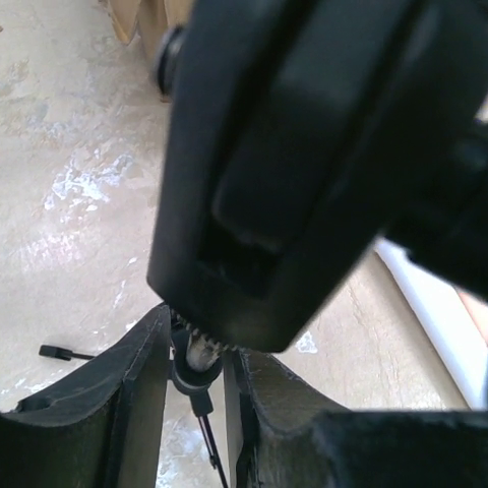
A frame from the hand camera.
How far does the box at pixel [147, 24] sit to either side of the jaws?
A. 39 mm to the right
B. 39 mm to the left
B
How far forward along the gripper's axis does the box at pixel [147, 24] sit relative to the gripper's fingertips?
A. 426 mm
B. 219 mm
B
